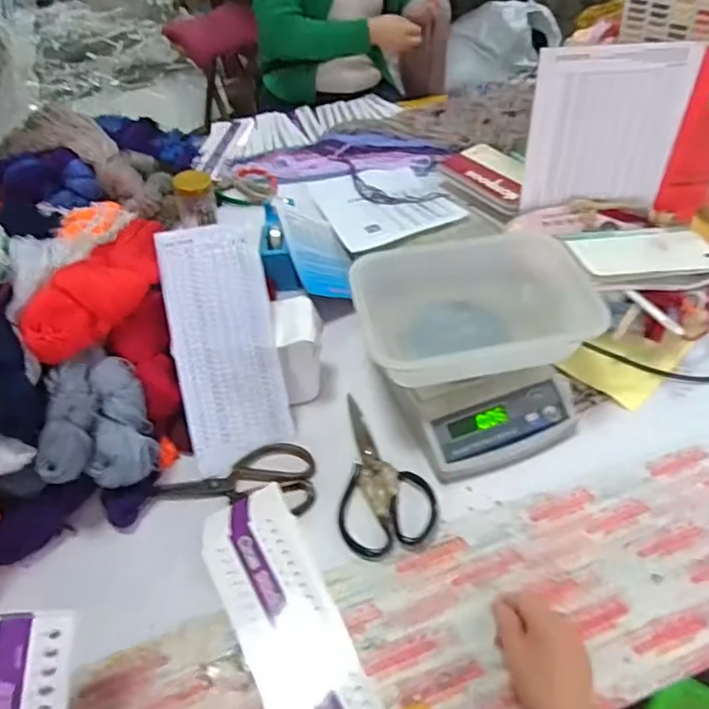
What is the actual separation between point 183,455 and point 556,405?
46.7 centimetres

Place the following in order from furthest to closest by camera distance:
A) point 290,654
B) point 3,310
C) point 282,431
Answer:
point 282,431 > point 3,310 > point 290,654

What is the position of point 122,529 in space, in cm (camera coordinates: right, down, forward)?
(-26.1, 19.7, 66.6)

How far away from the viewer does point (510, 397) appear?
2.289 feet

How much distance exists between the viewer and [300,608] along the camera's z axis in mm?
575

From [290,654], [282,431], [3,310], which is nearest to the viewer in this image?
[290,654]

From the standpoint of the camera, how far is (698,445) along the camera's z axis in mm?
685

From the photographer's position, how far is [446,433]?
2.209 ft

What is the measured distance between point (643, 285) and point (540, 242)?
0.485 feet

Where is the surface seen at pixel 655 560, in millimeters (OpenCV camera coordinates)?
(318, 217, 596)

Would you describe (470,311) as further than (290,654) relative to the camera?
Yes

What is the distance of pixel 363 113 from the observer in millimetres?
1373

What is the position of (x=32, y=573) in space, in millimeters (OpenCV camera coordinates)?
(-345, 235, 638)

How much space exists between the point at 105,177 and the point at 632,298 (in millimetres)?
847

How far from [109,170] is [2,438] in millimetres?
566

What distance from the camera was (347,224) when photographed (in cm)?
102.5

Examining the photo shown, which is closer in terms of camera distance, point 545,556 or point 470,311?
point 545,556

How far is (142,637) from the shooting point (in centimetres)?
61.2

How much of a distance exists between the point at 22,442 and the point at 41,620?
0.189 m

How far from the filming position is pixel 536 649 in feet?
1.654

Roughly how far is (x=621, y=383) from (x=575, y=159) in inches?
13.90

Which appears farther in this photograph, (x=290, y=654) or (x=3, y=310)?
(x=3, y=310)

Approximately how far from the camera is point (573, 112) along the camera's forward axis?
31.92 inches
